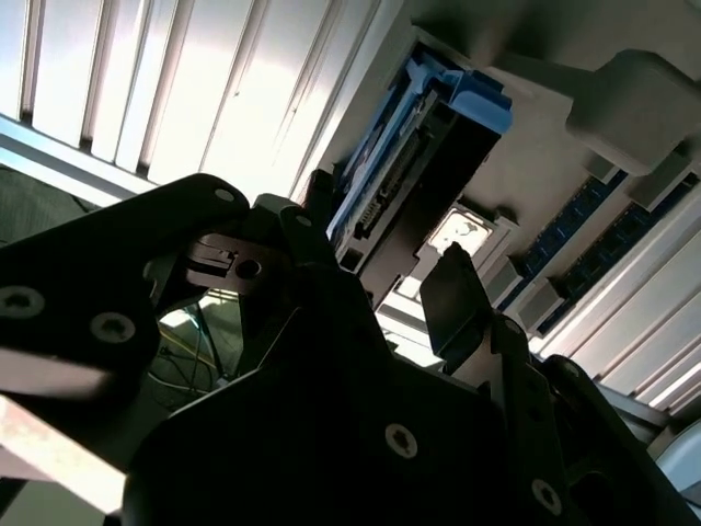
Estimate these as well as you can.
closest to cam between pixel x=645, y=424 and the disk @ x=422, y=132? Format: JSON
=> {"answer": "disk @ x=422, y=132"}
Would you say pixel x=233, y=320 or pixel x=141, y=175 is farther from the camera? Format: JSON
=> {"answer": "pixel x=233, y=320"}
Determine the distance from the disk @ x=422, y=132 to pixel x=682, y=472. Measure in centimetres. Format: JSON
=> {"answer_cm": 42.7}
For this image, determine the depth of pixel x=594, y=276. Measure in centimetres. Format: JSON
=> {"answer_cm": 28.6}
